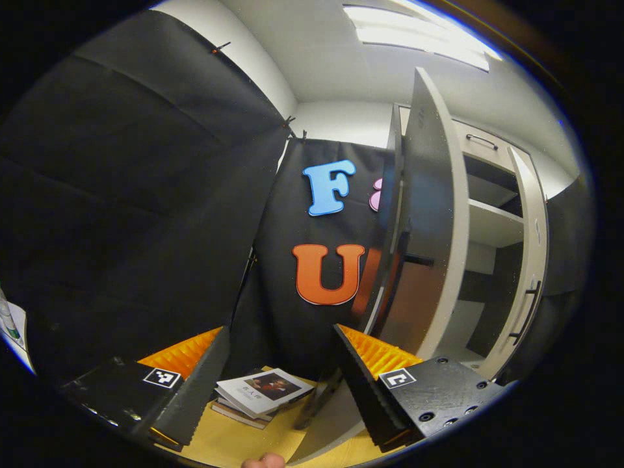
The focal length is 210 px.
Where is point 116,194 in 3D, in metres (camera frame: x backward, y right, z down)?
(-0.354, -0.507, -0.124)

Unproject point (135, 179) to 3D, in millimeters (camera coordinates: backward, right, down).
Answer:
(-398, -475, -178)

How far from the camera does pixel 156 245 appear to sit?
51.1cm

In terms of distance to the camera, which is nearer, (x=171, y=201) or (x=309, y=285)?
(x=171, y=201)

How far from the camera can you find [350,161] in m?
1.07

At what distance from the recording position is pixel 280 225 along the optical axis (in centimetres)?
97.8

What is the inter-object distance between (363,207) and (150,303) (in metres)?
1.01

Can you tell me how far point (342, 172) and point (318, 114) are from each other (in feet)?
4.71

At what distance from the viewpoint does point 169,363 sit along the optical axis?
71 mm

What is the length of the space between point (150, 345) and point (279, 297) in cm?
59.9

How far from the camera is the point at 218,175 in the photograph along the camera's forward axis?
685 millimetres

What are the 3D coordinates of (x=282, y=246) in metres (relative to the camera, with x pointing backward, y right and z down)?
(-0.943, -0.135, 0.063)

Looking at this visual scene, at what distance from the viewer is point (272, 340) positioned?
2.686 feet

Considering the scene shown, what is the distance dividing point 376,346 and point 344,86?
8.207 feet

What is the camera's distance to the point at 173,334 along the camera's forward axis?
1.895 feet

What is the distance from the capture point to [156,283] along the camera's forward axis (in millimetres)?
516

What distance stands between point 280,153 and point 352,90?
159.6 centimetres

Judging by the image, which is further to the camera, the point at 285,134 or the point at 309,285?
the point at 285,134

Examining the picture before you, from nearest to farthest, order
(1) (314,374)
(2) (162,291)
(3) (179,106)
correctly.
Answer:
(3) (179,106) < (2) (162,291) < (1) (314,374)

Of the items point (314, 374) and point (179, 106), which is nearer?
point (179, 106)

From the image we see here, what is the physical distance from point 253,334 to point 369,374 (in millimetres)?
915

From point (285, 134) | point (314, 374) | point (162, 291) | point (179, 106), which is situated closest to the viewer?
point (179, 106)

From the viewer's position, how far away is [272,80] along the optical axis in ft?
4.92
